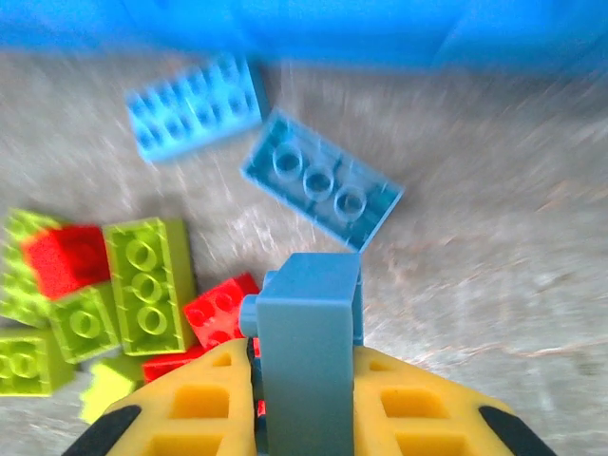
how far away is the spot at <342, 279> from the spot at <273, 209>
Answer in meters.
about 0.112 m
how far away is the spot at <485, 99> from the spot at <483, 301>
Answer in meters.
about 0.090 m
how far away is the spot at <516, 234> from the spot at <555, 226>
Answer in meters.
about 0.016 m
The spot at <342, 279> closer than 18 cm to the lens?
yes
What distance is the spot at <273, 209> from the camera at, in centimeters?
about 18.6 cm
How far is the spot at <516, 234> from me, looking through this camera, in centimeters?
about 16.2 cm
